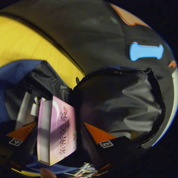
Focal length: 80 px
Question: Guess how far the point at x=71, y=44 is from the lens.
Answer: approximately 28.3 cm

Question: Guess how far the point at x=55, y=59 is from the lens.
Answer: approximately 28.2 cm

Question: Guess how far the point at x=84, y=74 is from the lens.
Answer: approximately 57.4 cm

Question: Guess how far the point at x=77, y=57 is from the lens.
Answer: approximately 37.7 cm

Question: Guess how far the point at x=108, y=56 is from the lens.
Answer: approximately 37.1 cm

